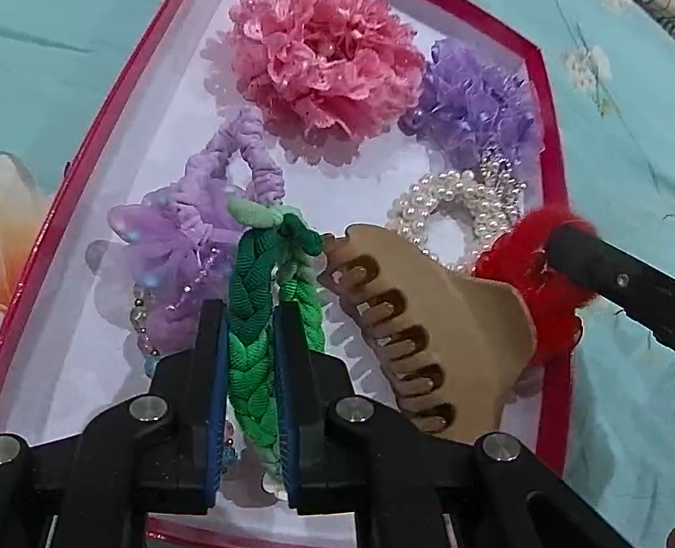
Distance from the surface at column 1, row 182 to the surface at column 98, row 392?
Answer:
approximately 3.2 inches
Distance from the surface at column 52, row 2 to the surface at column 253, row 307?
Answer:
approximately 7.0 inches
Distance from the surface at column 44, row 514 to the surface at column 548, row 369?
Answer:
approximately 8.0 inches
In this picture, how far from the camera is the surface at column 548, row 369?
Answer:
approximately 8.2 inches
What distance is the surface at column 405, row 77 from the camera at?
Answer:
approximately 7.9 inches
